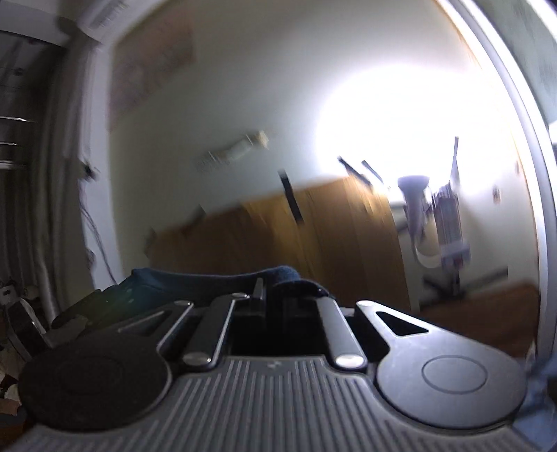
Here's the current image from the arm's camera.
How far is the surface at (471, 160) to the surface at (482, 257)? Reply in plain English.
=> Measured in 3D, the distance from the surface at (471, 160) to the surface at (482, 257) is 8.6 inches.
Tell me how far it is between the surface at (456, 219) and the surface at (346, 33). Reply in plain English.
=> The distance separating the surface at (456, 219) and the surface at (346, 33) is roughly 22.8 inches.
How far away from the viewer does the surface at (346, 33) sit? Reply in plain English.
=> The camera sees the surface at (346, 33) at a depth of 21.4 inches.
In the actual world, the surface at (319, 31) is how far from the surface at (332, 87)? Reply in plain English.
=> Going straight from the surface at (319, 31) to the surface at (332, 87) covers 8.9 inches.
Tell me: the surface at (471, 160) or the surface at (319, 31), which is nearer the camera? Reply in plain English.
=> Comparing the surface at (471, 160) with the surface at (319, 31), the nearer to the camera is the surface at (471, 160).
